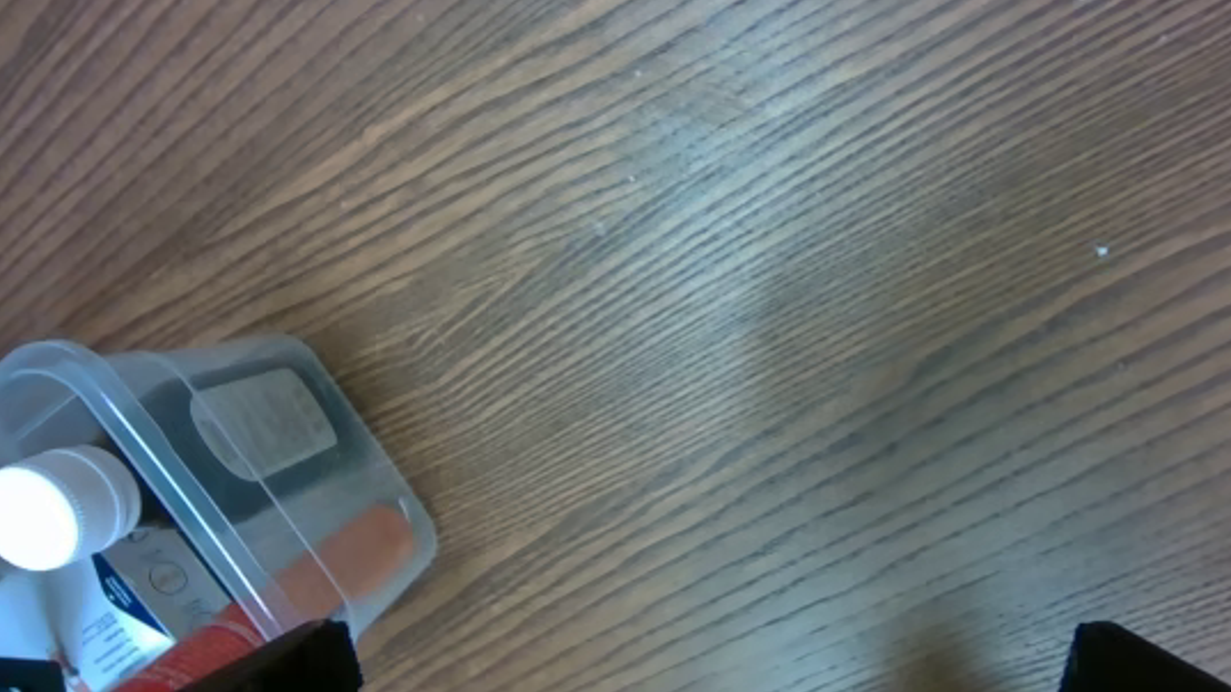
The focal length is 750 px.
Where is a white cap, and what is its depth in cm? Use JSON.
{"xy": [60, 498], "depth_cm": 19.3}
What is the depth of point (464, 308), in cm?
28.5
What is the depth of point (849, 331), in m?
0.262
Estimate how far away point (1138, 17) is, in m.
0.225
